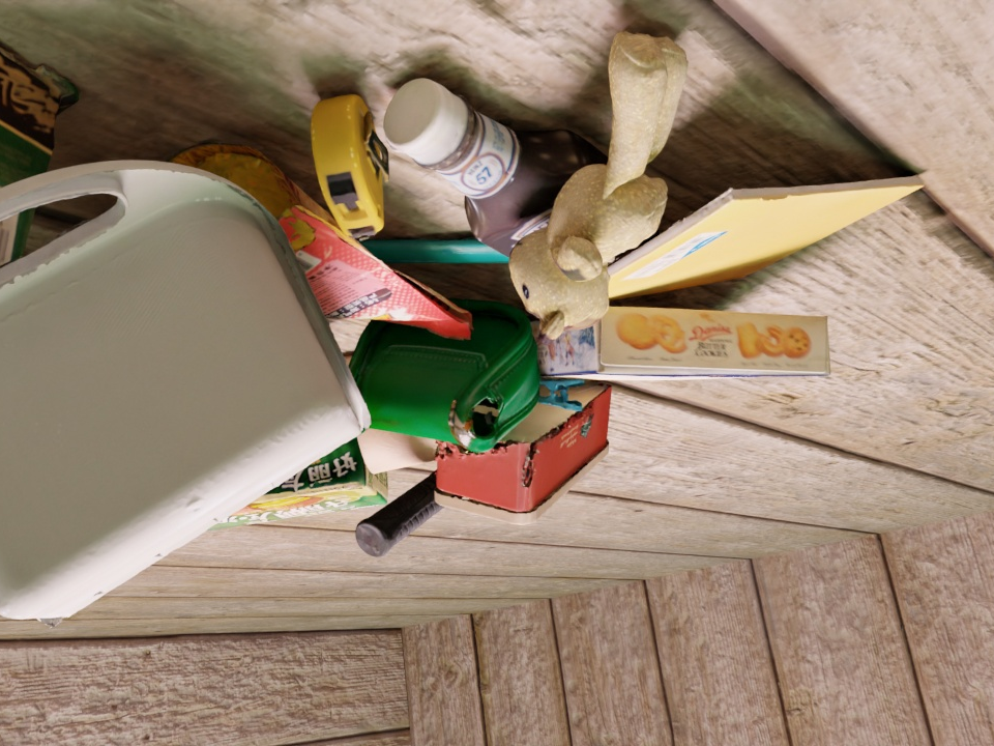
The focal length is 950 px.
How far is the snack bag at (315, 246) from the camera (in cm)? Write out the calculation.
Endpoints: (203, 143), (461, 339)
Real span ~ 19.0 cm
Apparent span = sqrt((461 - 203)**2 + (339 - 143)**2) = 324 px
Depth = focal length * real span / apparent span = 950 * 19.0 / 324 = 55.7 cm
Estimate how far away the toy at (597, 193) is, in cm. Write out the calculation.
Endpoints: (678, 45), (540, 332)
Real span ~ 15.5 cm
Apparent span = sqrt((678 - 540)**2 + (332 - 45)**2) = 318 px
Depth = focal length * real span / apparent span = 950 * 15.5 / 318 = 46.3 cm
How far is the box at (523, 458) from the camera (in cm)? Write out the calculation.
Endpoints: (433, 499), (608, 425)
Real span ~ 14.9 cm
Apparent span = sqrt((608 - 433)**2 + (499 - 425)**2) = 190 px
Depth = focal length * real span / apparent span = 950 * 14.9 / 190 = 74.5 cm
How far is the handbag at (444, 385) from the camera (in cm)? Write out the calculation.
Endpoints: (351, 373), (540, 373)
Real span ~ 12.8 cm
Apparent span = 540 - 351 = 189 px
Depth = focal length * real span / apparent span = 950 * 12.8 / 189 = 64.3 cm
